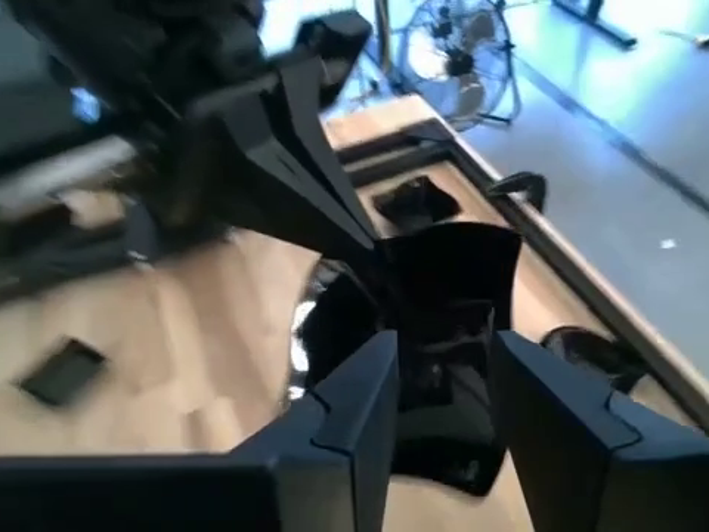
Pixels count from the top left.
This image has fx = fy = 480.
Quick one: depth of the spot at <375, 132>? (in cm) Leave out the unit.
70.8
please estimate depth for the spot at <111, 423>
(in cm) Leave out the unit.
46.3
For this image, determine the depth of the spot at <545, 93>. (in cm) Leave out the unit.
238.7
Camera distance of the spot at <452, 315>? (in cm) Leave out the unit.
17.1
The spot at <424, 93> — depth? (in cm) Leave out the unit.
206.9
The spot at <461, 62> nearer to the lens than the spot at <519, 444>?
no
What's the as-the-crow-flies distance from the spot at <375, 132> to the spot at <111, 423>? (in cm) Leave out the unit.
49.2
